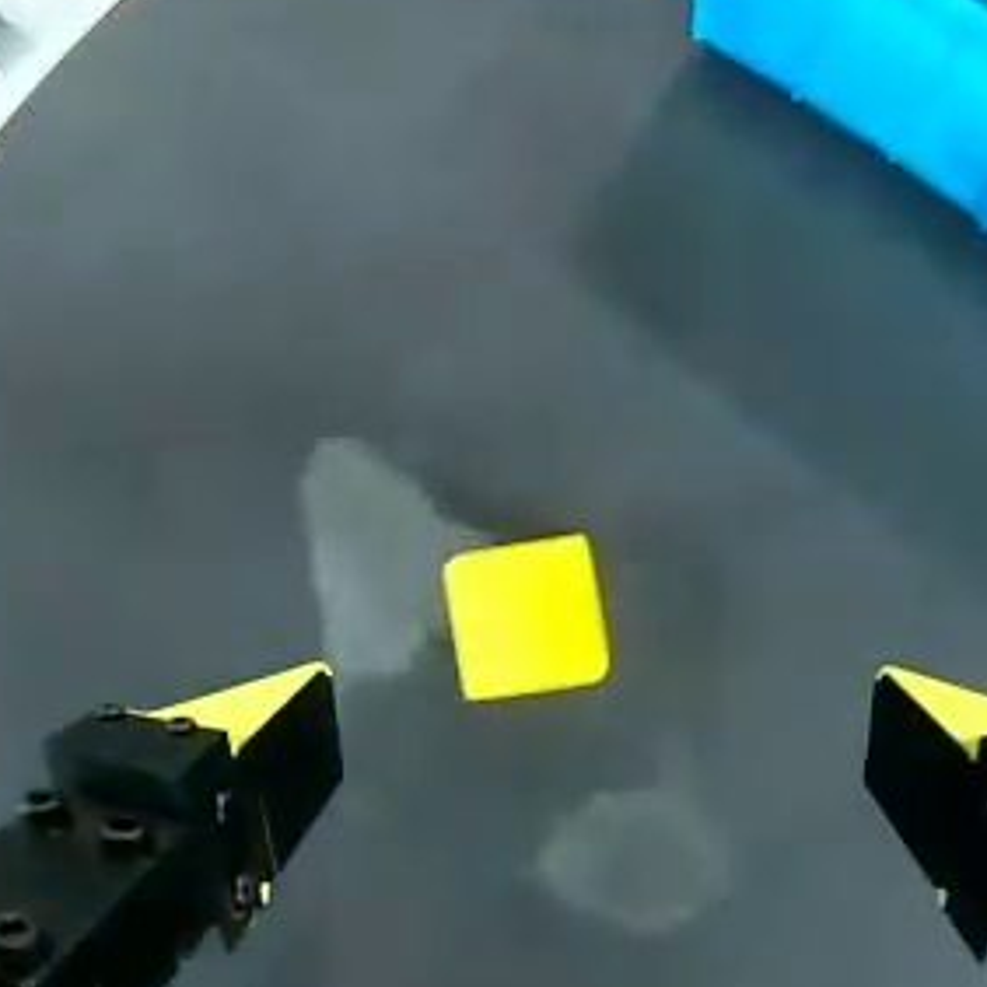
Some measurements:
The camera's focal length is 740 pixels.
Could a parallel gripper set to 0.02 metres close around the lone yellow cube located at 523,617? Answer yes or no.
no
